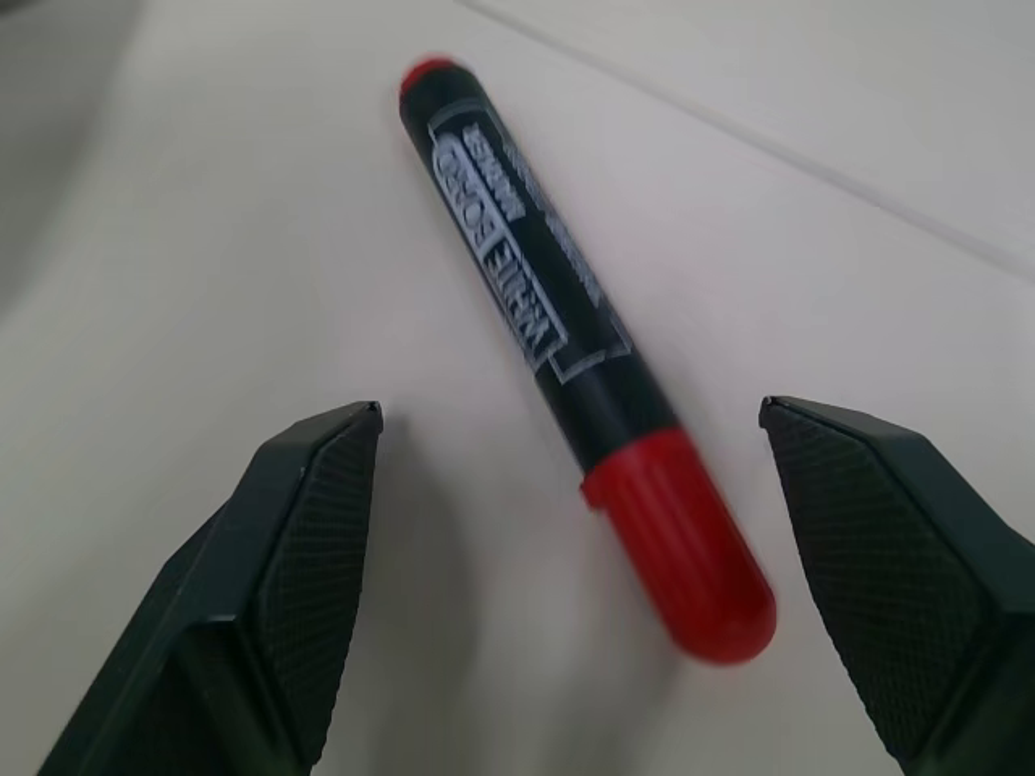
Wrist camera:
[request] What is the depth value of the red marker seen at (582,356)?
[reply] 11.0 centimeters
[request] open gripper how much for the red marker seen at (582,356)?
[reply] 1.8 centimeters
